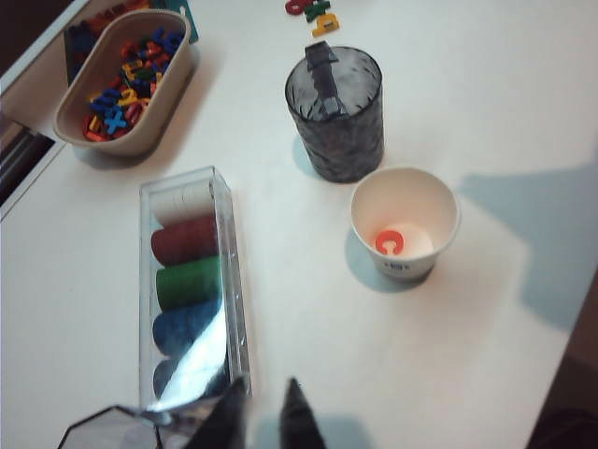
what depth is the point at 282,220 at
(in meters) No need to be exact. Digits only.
0.40
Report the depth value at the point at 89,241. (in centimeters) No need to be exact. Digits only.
44
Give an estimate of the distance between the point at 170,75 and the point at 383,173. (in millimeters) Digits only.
277
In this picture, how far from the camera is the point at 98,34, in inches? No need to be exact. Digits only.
22
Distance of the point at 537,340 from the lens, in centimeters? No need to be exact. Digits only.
32
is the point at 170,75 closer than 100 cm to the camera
Yes
